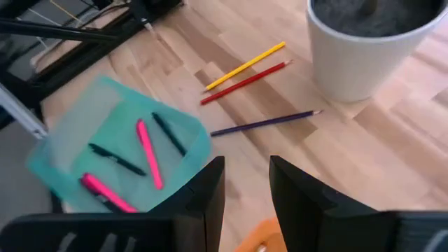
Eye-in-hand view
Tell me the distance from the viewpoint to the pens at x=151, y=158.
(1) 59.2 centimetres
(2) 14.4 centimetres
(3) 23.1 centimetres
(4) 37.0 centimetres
(4) 37.0 centimetres
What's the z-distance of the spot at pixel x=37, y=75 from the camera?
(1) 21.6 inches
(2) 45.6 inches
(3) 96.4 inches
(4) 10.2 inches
(1) 21.6 inches
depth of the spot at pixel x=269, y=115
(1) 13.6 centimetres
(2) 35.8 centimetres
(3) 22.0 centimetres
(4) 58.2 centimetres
(2) 35.8 centimetres
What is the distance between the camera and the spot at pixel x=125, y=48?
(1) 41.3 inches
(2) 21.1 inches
(2) 21.1 inches
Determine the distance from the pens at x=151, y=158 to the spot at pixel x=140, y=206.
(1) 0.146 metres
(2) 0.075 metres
(2) 0.075 metres
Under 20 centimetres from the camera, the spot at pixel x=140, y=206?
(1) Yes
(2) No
(2) No
